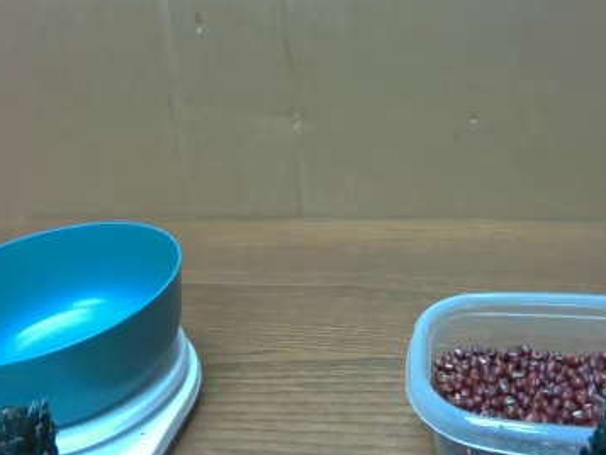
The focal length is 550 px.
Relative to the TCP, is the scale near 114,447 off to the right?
No
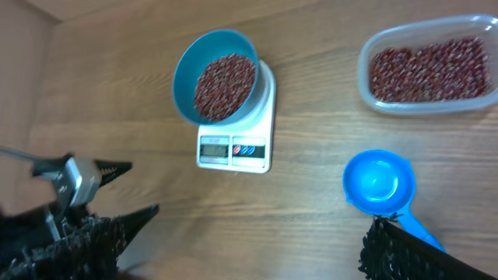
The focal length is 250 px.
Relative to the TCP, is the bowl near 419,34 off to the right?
Yes
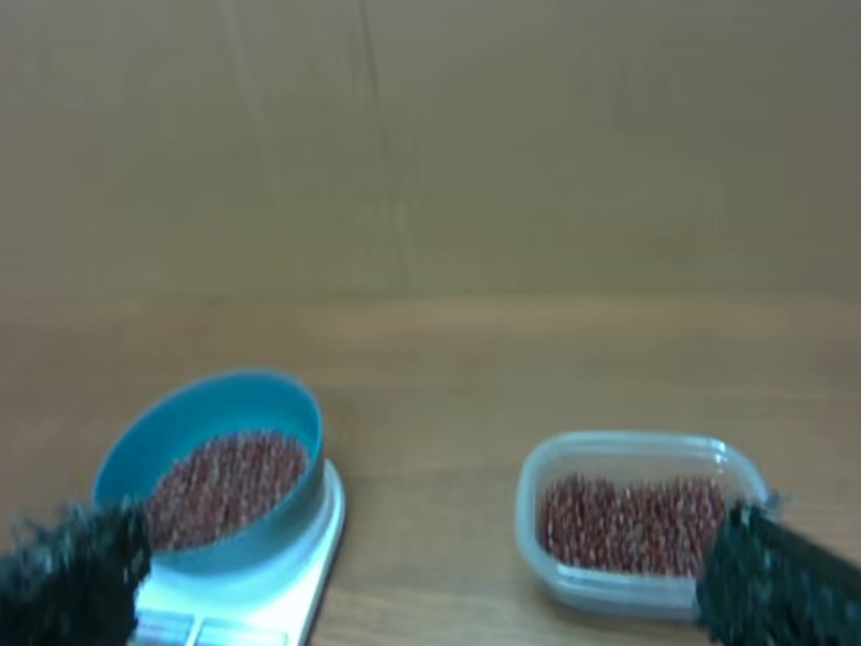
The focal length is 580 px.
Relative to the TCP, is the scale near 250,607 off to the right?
No
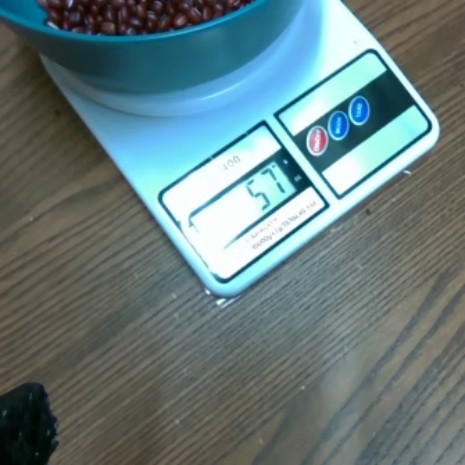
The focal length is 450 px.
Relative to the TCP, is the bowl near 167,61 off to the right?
No
